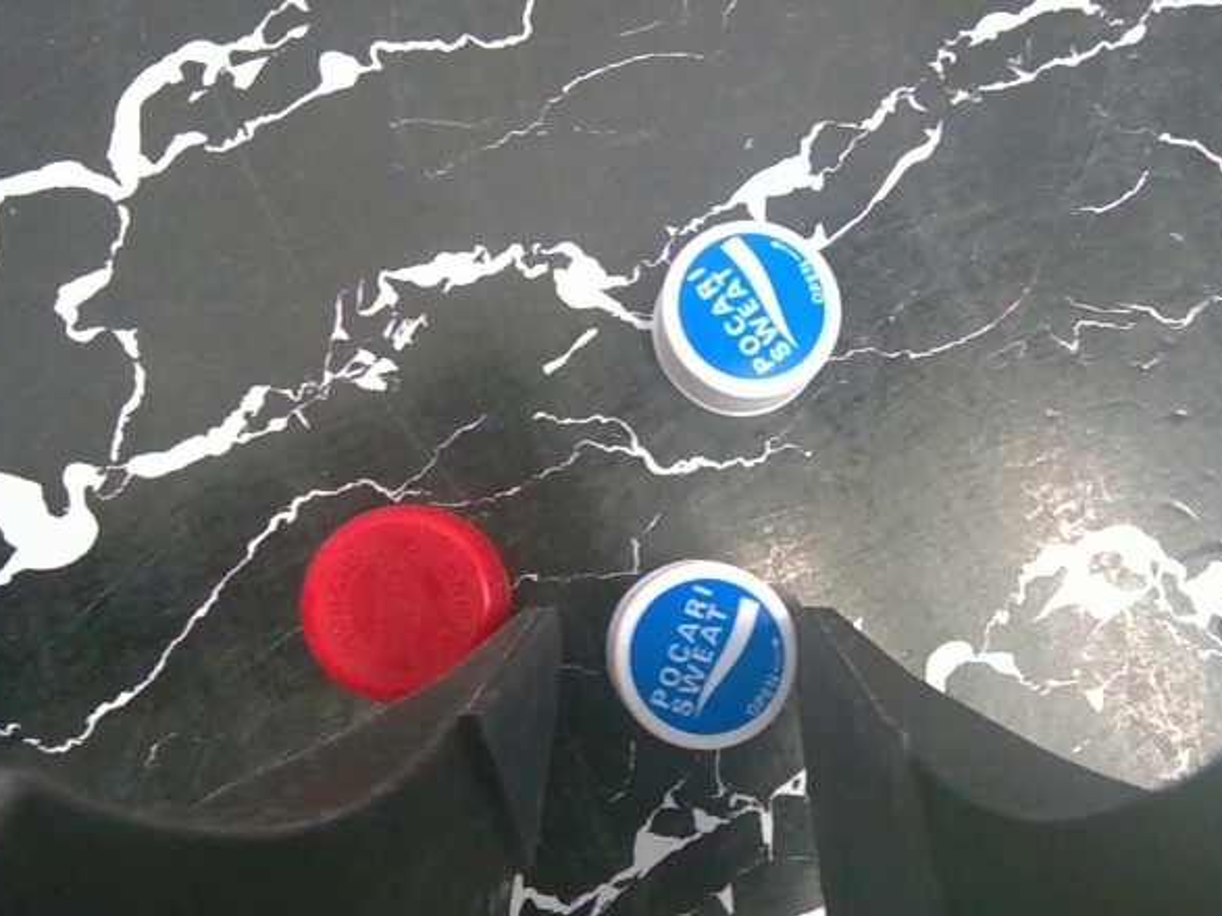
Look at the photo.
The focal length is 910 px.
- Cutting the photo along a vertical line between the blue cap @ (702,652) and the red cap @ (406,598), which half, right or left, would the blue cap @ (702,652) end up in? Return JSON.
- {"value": "right"}
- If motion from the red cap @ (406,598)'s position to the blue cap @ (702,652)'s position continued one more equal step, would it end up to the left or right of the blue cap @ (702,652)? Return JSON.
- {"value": "right"}
